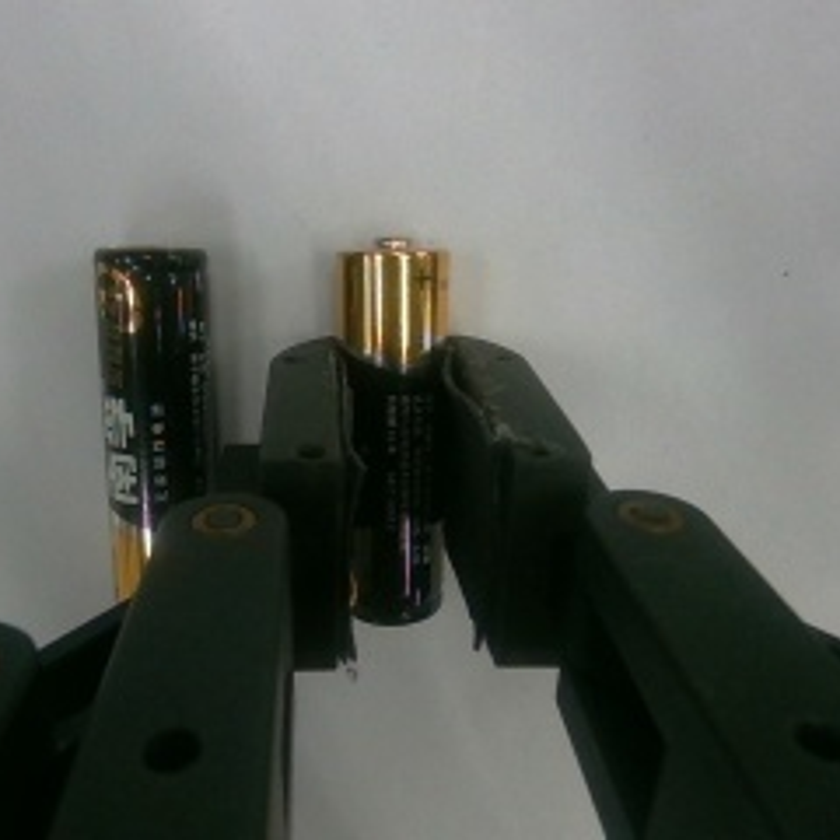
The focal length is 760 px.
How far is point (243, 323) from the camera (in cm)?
10.5
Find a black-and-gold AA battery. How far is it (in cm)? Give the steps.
Position in the image: (148, 278)
Edge pixels: (102, 424), (211, 417)
Span in pixels = sqrt((211 - 102)^2 + (424 - 417)^2) = 109 px
Real span ≈ 1.4 cm
Depth = focal length * real span / span in pixels = 760 * 1.4 / 109 = 9.8 cm
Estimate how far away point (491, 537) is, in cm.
7.4
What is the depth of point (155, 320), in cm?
9.3
